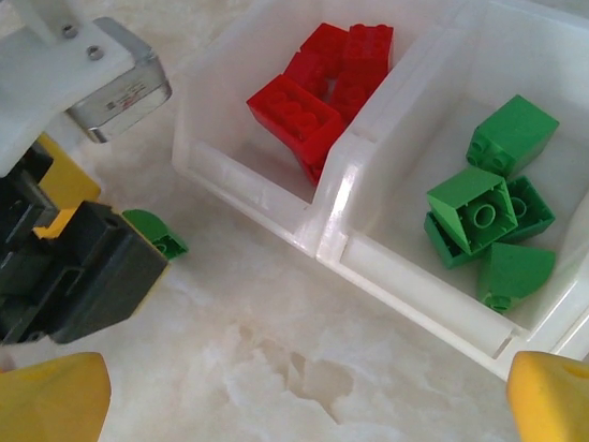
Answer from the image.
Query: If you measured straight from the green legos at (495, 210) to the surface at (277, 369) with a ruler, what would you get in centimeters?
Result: 15.1 centimeters.
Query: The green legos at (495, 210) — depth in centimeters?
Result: 22.1 centimeters.
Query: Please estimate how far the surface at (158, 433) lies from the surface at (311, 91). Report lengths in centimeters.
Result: 23.8 centimeters.
